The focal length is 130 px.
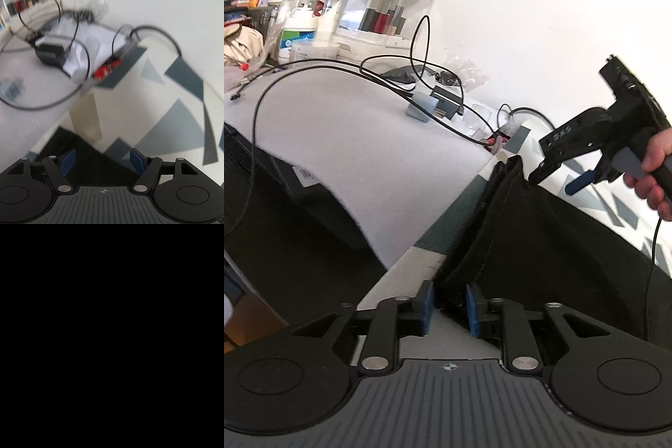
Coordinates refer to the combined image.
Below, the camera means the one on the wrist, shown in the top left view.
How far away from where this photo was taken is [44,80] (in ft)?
0.704

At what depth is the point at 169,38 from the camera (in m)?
0.262

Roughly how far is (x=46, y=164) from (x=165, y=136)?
187mm

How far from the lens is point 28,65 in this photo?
0.224 m

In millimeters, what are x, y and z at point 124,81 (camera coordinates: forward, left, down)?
(238, -23, -57)

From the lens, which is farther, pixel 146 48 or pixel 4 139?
pixel 146 48

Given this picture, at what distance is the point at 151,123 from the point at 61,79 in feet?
0.601

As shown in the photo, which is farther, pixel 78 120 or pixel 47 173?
pixel 78 120

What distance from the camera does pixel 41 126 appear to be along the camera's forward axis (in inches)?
7.00

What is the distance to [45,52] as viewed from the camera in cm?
21.9

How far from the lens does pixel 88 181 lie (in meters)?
0.156

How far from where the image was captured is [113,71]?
245mm

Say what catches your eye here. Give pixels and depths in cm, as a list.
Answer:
- black box [50,53]: 22.1 cm
- black garment [83,153]: 16.9 cm

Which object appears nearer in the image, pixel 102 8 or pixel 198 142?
pixel 198 142

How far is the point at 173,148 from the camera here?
0.195m

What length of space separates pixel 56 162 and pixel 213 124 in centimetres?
29.2

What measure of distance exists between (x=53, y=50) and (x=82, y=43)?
72 millimetres

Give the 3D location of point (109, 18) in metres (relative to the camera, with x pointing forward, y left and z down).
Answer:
(0.305, 0.002, -0.274)
